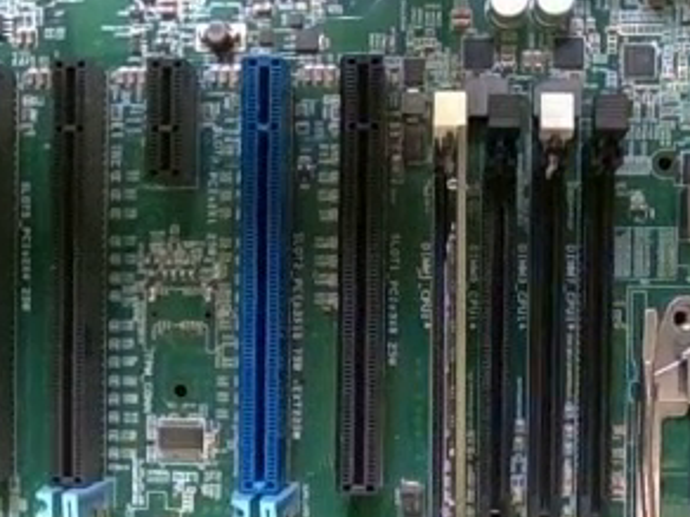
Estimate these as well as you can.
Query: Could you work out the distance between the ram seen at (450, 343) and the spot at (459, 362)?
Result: 0.5 cm
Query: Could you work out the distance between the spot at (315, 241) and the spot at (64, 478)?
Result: 7.2 cm
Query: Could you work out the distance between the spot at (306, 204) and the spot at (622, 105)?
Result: 6.8 cm
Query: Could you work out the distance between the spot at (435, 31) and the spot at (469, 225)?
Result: 4.2 cm
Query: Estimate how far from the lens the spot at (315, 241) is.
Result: 20.1 cm
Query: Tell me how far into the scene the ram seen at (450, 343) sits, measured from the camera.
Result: 19.5 cm
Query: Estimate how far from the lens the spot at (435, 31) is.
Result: 20.2 cm
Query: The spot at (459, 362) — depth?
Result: 19.2 cm
